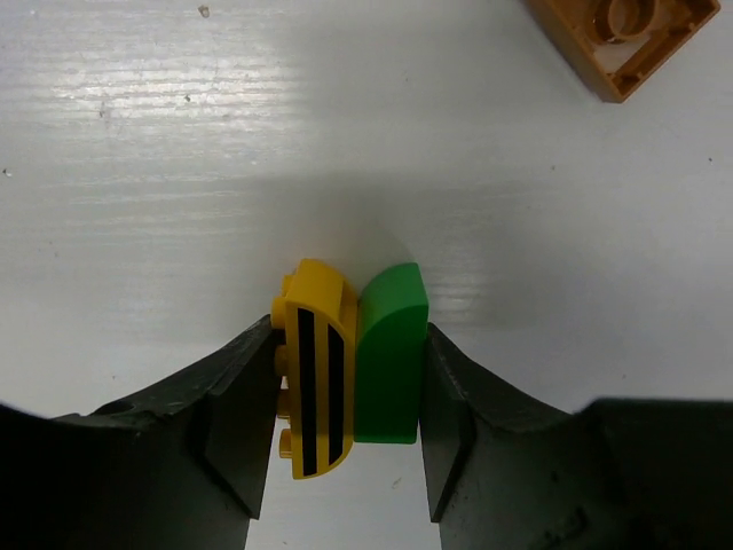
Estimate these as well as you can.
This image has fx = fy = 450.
Find the real distance, not the image one, between point [339, 511] and the yellow brick near [312, 378]. In cm, please. No need to be exact. Number only. Answer: 9
Find the distance between the brown-orange brick near [624, 34] and the camera. In cm, please. No need to be exact. Number only. Answer: 12
I want the depth gap: how far behind point [140, 142] is point [339, 511] in cm? No need to be exact. Number only. Answer: 6
Between the white table near [172, 138] and the green brick near [387, 355], what's the distance in cm? No need to be exact. Number only. Answer: 9
How far from the camera would you say the white table near [172, 138] is in cm? No need to be exact. Number only. Answer: 13
Please compute the straight-line distance between point [568, 61] and point [155, 307]. In cm, please. No need to be exact. Number only. Answer: 15
Depth estimate for point [568, 61], please. In cm, please. No need to be exact. Number only. Answer: 13
